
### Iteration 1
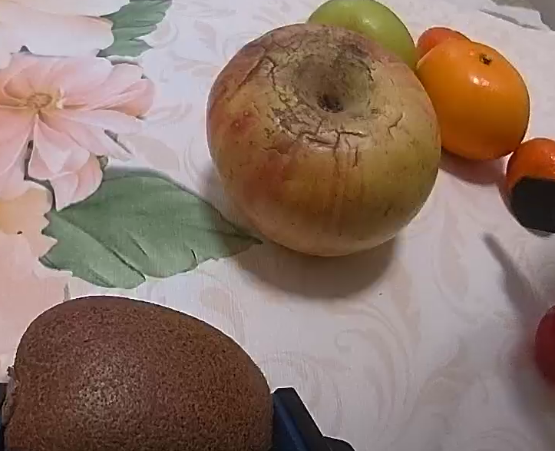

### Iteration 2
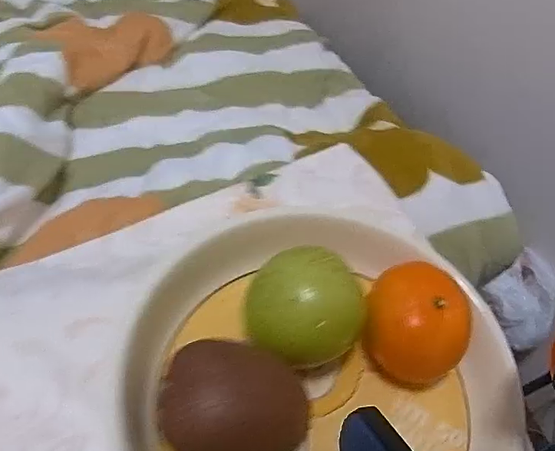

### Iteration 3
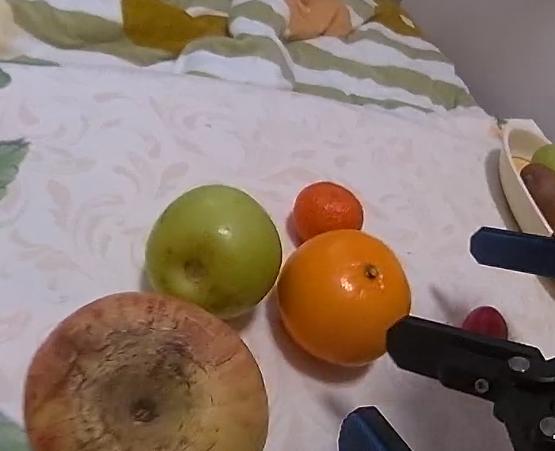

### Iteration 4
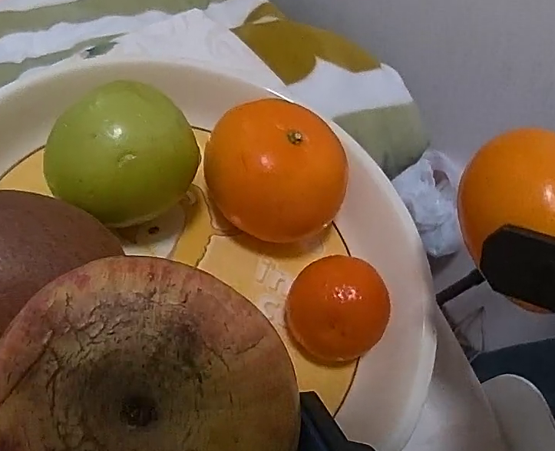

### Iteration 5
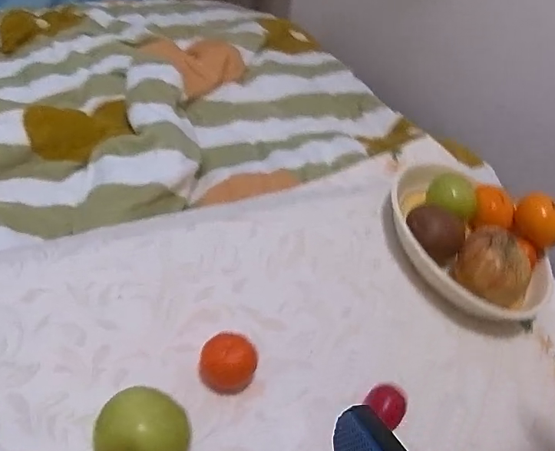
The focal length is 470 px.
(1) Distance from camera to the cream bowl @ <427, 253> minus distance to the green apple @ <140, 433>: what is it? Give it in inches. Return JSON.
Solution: {"result_in": 7.8}
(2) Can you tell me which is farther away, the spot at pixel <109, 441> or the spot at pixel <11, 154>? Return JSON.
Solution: {"result": "spot at pixel <11, 154>"}
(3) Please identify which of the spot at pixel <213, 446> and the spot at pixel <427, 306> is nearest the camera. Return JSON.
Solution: {"result": "spot at pixel <213, 446>"}
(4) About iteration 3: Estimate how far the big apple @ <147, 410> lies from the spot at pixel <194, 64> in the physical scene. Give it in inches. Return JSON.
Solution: {"result_in": 20.7}
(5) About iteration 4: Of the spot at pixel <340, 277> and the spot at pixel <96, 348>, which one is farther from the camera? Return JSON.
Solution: {"result": "spot at pixel <340, 277>"}
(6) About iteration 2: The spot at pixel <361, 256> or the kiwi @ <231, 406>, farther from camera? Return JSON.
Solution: {"result": "spot at pixel <361, 256>"}
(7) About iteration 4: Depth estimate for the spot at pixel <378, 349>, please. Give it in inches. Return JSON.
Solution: {"result_in": 6.9}
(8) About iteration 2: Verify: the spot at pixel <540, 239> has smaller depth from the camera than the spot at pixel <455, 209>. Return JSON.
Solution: {"result": false}
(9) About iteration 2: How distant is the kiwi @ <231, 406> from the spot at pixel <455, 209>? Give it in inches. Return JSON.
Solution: {"result_in": 15.4}
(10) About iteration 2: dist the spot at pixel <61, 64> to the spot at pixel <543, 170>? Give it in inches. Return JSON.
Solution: {"result_in": 29.2}
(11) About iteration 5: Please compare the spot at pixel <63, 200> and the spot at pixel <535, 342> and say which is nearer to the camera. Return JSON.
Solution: {"result": "spot at pixel <535, 342>"}
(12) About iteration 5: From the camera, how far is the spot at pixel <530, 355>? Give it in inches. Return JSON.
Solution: {"result_in": 15.7}
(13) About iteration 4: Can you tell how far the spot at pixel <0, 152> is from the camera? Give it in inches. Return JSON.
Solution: {"result_in": 6.6}
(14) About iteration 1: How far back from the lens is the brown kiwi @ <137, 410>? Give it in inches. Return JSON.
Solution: {"result_in": 3.1}
